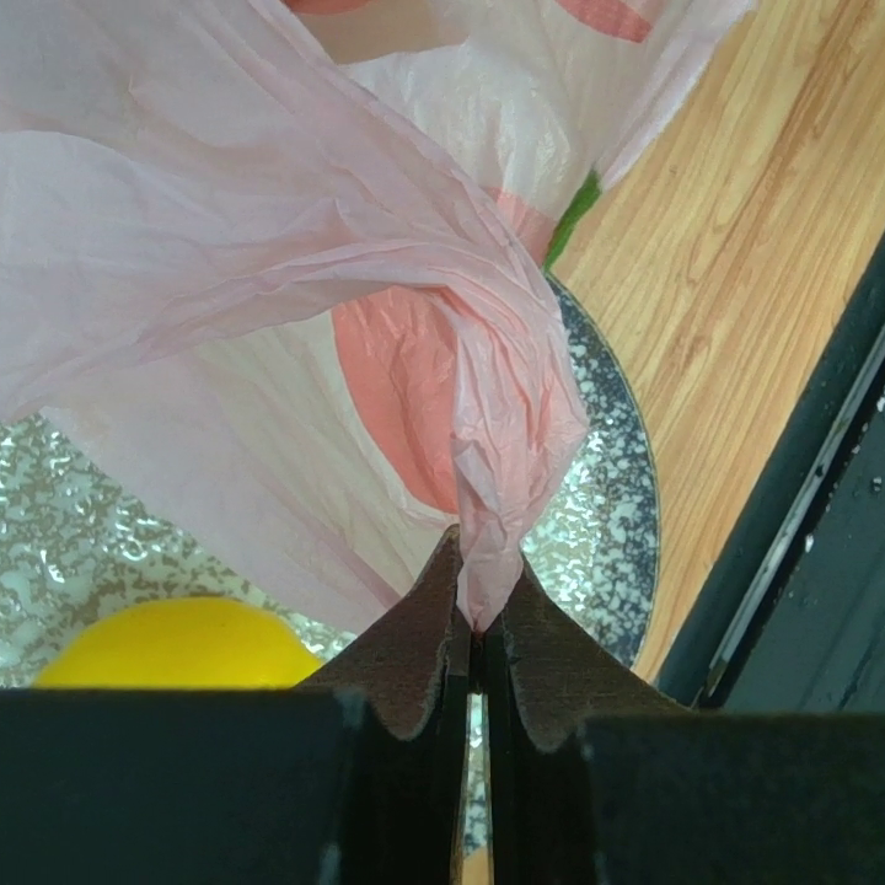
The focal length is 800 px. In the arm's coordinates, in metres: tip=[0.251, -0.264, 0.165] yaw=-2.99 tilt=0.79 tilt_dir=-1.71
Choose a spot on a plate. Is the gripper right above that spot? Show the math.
Plate: at (0, 545)
Where the gripper would land: (368, 448)
Gap right in the image ≈ -0.122 m
Gap up in the image ≈ -0.027 m
Image right, in the arm's axes = (cos(yaw), sin(yaw)) = (cos(-2.99), sin(-2.99)) = (-0.989, -0.151)
Image up, in the arm's axes = (-sin(yaw), cos(yaw)) = (0.151, -0.989)
Move = gap right × image right + gap up × image up = -0.122 × (-0.989, -0.151) + (-0.027) × (0.151, -0.989) = (0.117, 0.045) m
Goal = tip + move = (0.251, -0.264) + (0.117, 0.045) = (0.368, -0.219) m
Distance to move = √(0.117² + 0.045²) = 0.125 m
Lined up (within 0.02 m)? 0.125 ≥ 0.02, so no
